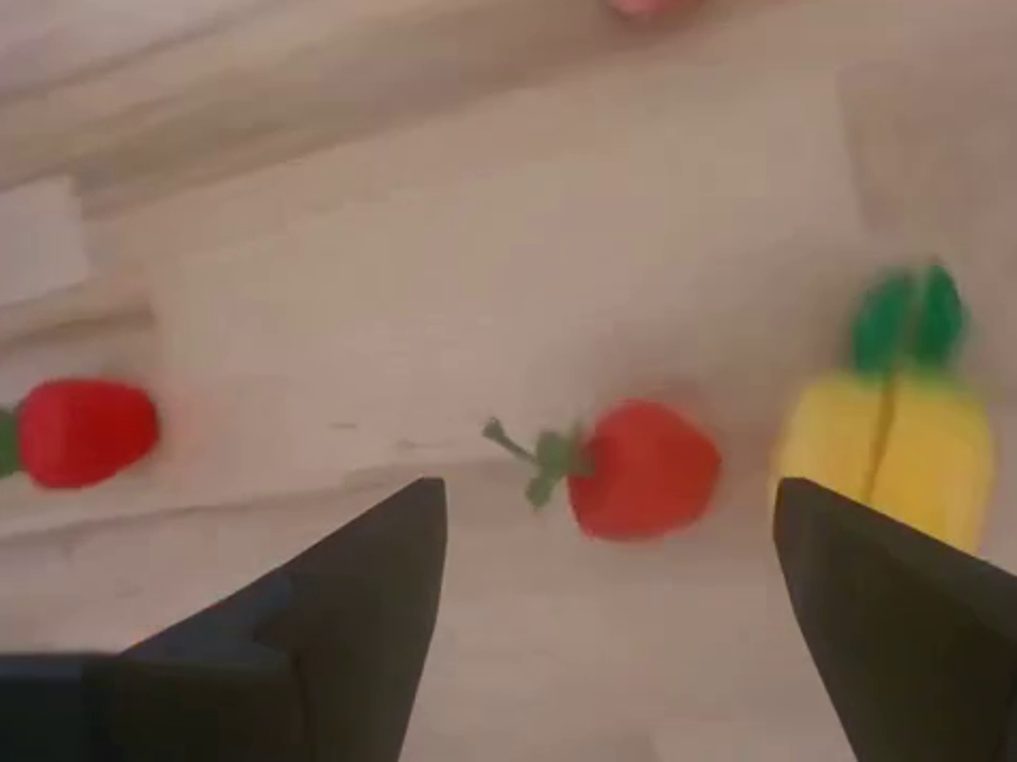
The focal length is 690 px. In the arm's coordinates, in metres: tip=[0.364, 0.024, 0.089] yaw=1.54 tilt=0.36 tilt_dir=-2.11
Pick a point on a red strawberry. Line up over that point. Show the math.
Red strawberry: at (639, 471)
Going straight down, the gripper lands at: (700, 380)
Error right in the picture ≈ -0.011 m
Error up in the picture ≈ -0.019 m
Picture right, in the arm's axes = (cos(yaw), sin(yaw)) = (cos(1.54), sin(1.54)) = (0.031, 1.000)
Picture up, in the arm's axes = (-sin(yaw), cos(yaw)) = (-1.000, 0.031)
Move = error right * picture right + error up * picture up = -0.011 * (0.031, 1.000) + (-0.019) * (-1.000, 0.031) = (0.019, -0.012) m
Goal = tip + move = (0.364, 0.024) + (0.019, -0.012) = (0.383, 0.012) m
Length of the move = sqrt(0.019^2 + (-0.012)^2) = 0.022 m
Lined up to begin with (within 0.02 m)? 0.022 >= 0.02, so no
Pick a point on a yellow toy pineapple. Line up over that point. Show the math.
Yellow toy pineapple: at (887, 439)
Going straight down, the gripper lands at: (700, 380)
Error right in the picture ≈ 0.046 m
Error up in the picture ≈ -0.004 m
Picture right, in the arm's axes = (cos(yaw), sin(yaw)) = (cos(1.54), sin(1.54)) = (0.031, 1.000)
Picture up, in the arm's axes = (-sin(yaw), cos(yaw)) = (-1.000, 0.031)
Move = error right * picture right + error up * picture up = 0.046 * (0.031, 1.000) + (-0.004) * (-1.000, 0.031) = (0.005, 0.046) m
Goal = tip + move = (0.364, 0.024) + (0.005, 0.046) = (0.369, 0.070) m
Length of the move = sqrt(0.005^2 + 0.046^2) = 0.046 m
Lined up to begin with (within 0.02 m)? 0.046 >= 0.02, so no
